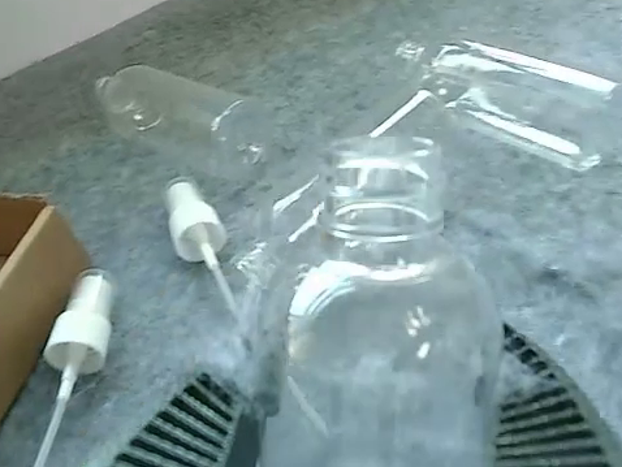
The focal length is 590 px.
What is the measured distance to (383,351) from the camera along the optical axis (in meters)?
0.100

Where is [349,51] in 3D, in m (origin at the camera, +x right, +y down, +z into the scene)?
(0.023, -0.109, 0.356)

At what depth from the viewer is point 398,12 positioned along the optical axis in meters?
0.374

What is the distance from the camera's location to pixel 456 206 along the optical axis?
262 mm

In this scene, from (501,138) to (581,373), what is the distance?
12.5 cm

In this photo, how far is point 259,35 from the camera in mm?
385

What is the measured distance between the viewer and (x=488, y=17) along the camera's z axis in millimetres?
352

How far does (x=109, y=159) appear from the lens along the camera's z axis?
0.329 m

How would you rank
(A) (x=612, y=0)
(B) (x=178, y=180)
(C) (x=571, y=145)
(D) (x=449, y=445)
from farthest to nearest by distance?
(A) (x=612, y=0) → (B) (x=178, y=180) → (C) (x=571, y=145) → (D) (x=449, y=445)

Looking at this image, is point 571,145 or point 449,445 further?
point 571,145

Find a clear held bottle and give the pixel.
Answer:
[381,289]

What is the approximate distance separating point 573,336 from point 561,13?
214mm

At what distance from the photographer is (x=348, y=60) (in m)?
0.350

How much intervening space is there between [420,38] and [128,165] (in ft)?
0.607

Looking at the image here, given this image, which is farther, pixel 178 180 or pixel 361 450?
pixel 178 180

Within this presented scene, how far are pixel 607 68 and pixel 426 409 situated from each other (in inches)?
10.54

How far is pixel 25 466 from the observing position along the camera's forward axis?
0.216 metres

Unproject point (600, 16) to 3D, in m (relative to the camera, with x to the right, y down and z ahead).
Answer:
(0.161, -0.121, 0.333)
